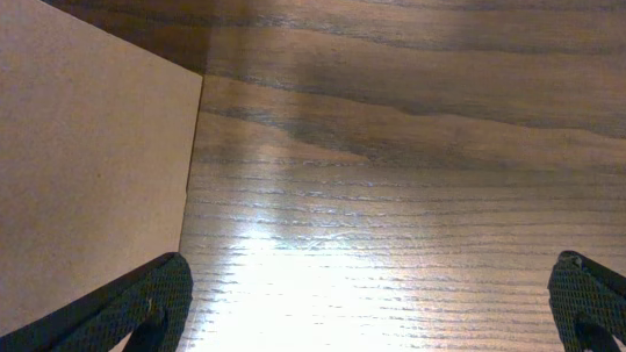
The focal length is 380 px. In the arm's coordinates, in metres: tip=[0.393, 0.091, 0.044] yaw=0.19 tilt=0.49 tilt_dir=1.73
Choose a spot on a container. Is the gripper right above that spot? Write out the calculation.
Container: pixel (91, 169)
Where the gripper would land: (362, 240)
Error right in the picture ~ -0.068 m
Error up in the picture ~ 0.028 m
Picture right, in the arm's axes = (cos(yaw), sin(yaw)) = (cos(0.19), sin(0.19)) = (0.982, 0.189)
Picture up, in the arm's axes = (-sin(yaw), cos(yaw)) = (-0.189, 0.982)
Move = error right * picture right + error up * picture up = -0.068 * (0.982, 0.189) + 0.028 * (-0.189, 0.982) = (-0.072, 0.015) m
Target = tip + move = (0.393, 0.091) + (-0.072, 0.015) = (0.321, 0.106) m
Length of the move = sqrt((-0.072)**2 + 0.015**2) = 0.074 m
Lined up (within 0.02 m)? 0.074 >= 0.02, so no
